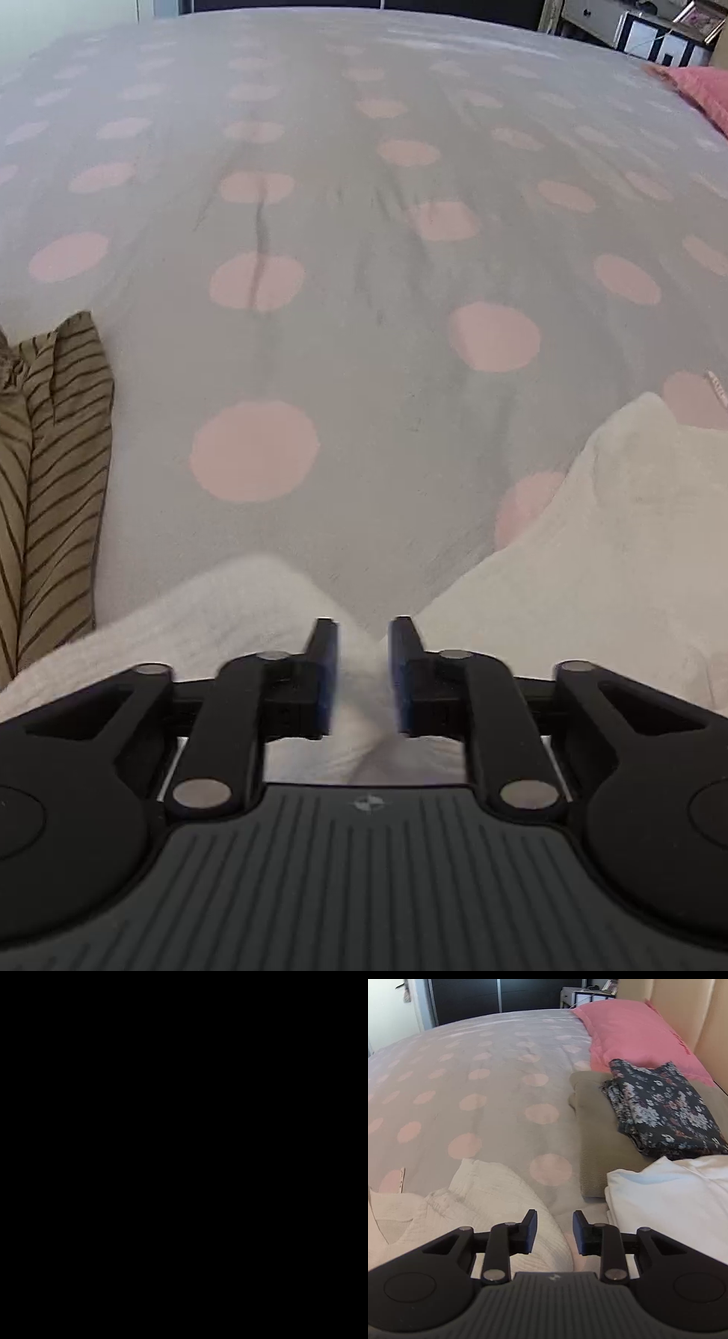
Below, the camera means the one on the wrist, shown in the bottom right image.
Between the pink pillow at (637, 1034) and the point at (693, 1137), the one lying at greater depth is the pink pillow at (637, 1034).
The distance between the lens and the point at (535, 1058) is 64 cm.
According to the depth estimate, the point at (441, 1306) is 4 cm from the camera.
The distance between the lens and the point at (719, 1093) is 43 cm.
